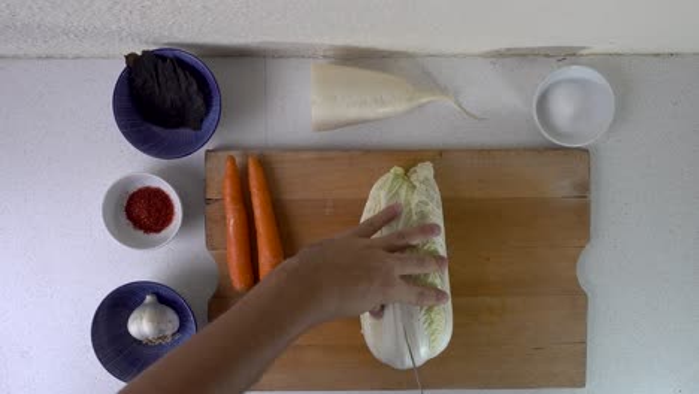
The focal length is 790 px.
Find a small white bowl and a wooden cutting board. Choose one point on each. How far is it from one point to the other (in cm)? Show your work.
Small white bowl: pixel (574, 106), depth ~ 114.6 cm
Wooden cutting board: pixel (484, 251), depth ~ 116.7 cm
Difference across the image ~ 24.8 cm
Depth difference = 116.7 - 114.6 = 2.1 cm
Distance = sqrt(difference across the image**2 + depth difference**2) = sqrt(24.8**2 + 2.1**2) = 24.9 cm
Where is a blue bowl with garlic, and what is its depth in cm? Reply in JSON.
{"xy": [139, 327], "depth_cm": 112.0}
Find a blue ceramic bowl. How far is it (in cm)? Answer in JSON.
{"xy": [162, 135], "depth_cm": 114.4}
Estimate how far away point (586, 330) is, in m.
1.179
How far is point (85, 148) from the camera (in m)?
1.175
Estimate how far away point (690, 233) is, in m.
1.189
